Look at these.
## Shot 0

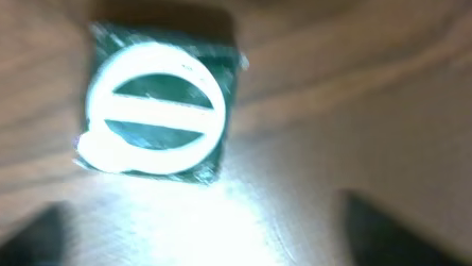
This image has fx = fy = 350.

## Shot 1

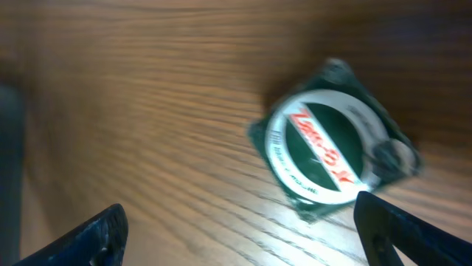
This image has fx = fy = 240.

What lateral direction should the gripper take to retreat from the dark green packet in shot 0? right
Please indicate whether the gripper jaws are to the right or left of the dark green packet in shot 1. left
